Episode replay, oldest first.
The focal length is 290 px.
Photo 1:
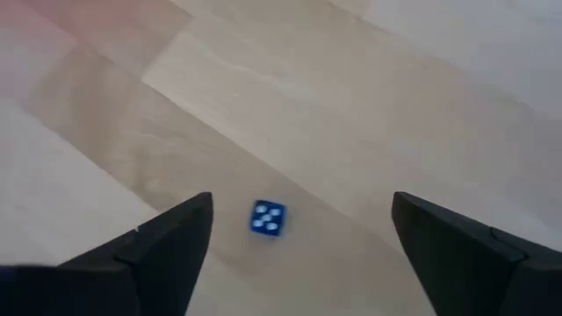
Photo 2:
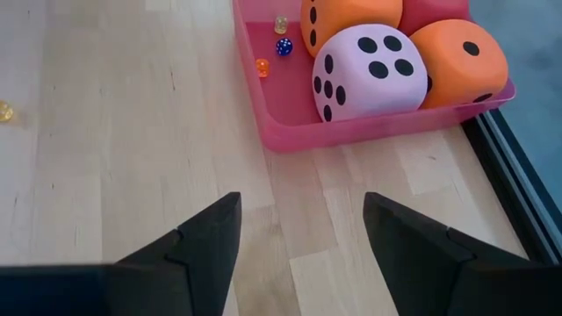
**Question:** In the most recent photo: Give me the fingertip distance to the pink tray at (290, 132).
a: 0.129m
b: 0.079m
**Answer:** a

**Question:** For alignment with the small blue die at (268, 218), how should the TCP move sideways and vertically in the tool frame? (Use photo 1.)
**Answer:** 0.015m left, 0.014m down

